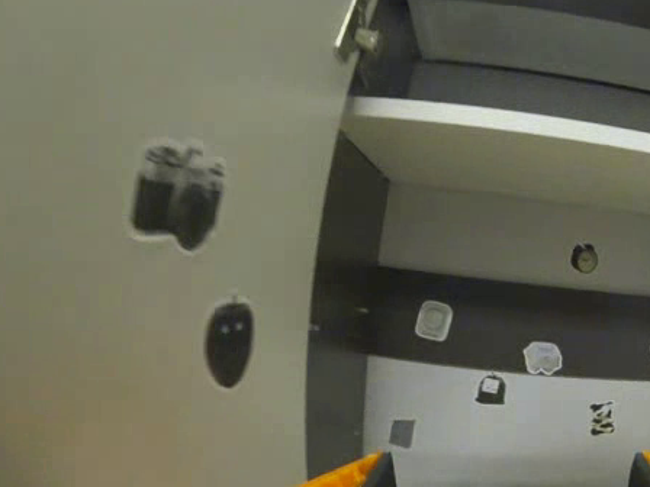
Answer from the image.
For this image, determine the depth of the point at (389, 61). Use inches. Leave out the unit.
14.0
how far is it the shoe cabinet at (604, 163) to the point at (549, 300)
Use inches. Leave out the unit.
8.7
Roughly how much farther back than the shoe cabinet at (604, 163) is the point at (549, 300), in inches? Leave out the unit.
6.5
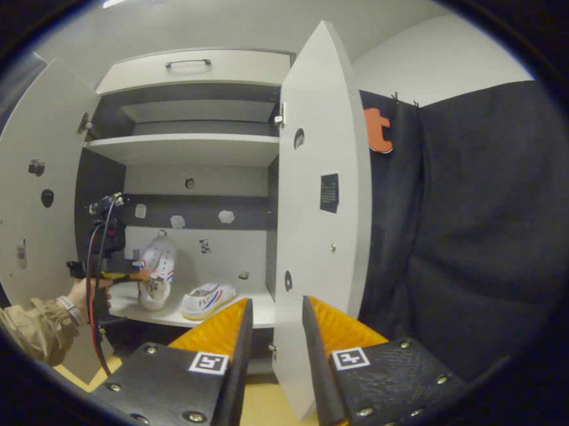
For this image, determine the depth of the shoe cabinet at (193, 150). Use inches. Leave out the unit.
18.5
how far is it the shoe cabinet at (193, 150) to the point at (342, 77)
Use inches. Leave out the unit.
16.6
Roughly how much farther back than the point at (342, 77) is the point at (213, 234), in inches? Leave out the unit.
18.7
